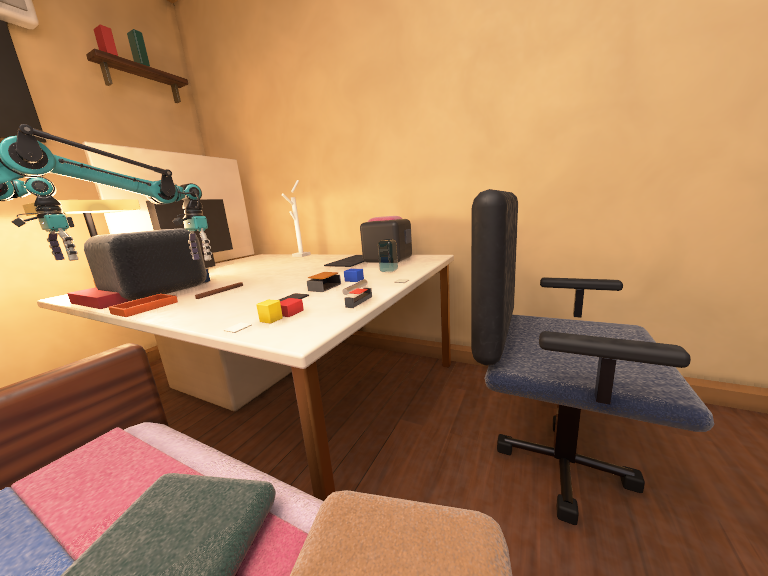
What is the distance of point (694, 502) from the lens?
3.386 feet

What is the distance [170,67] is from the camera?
2.501 meters

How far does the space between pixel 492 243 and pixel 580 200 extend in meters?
1.101

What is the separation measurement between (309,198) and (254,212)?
66.6 cm

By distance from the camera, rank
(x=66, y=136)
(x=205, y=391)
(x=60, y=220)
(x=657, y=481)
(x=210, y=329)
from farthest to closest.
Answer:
(x=66, y=136) > (x=205, y=391) > (x=657, y=481) > (x=60, y=220) > (x=210, y=329)

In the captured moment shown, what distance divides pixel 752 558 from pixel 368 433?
1.305 m

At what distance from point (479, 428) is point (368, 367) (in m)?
0.868

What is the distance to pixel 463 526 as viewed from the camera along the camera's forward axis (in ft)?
1.409

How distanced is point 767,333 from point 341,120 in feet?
8.583

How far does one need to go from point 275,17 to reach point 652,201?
2654 mm

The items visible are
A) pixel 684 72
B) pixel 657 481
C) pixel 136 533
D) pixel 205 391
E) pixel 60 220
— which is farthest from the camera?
pixel 205 391

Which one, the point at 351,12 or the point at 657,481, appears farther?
the point at 351,12

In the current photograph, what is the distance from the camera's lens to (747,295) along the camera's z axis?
138.9 cm

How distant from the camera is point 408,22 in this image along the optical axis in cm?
173.1

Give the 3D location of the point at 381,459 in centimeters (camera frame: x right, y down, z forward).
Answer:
(-1.1, 75.9, 130.9)

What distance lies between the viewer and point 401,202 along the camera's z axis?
2041 mm

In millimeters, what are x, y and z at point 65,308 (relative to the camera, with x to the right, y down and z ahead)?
(-1398, 90, 1298)

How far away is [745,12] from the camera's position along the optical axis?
1180mm

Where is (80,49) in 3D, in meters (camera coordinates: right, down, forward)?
(-2.069, -1.626, 2.016)

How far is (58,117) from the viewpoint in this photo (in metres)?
1.942

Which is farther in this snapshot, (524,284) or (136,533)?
(524,284)

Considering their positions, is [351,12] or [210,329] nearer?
[210,329]

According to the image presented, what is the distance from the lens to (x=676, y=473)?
1141mm
